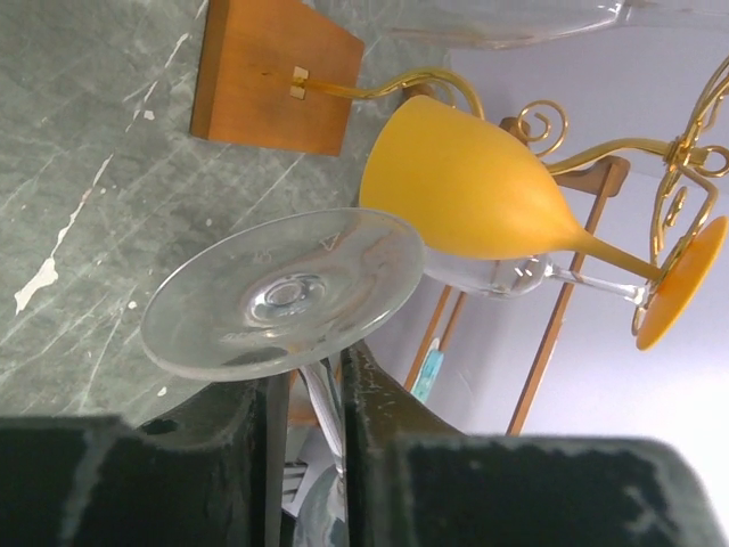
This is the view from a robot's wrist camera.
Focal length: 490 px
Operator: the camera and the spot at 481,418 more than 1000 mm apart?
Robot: No.
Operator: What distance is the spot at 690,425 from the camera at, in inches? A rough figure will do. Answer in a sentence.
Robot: Relative to the camera, the spot at 690,425 sits at a depth of 30 in.
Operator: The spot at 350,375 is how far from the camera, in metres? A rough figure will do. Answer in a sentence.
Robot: The camera sees the spot at 350,375 at a depth of 0.10 m.
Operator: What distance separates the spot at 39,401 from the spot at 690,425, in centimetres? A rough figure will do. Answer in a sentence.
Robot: From the spot at 39,401 to the spot at 690,425 it is 84 cm.
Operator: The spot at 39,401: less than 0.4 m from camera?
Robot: Yes.
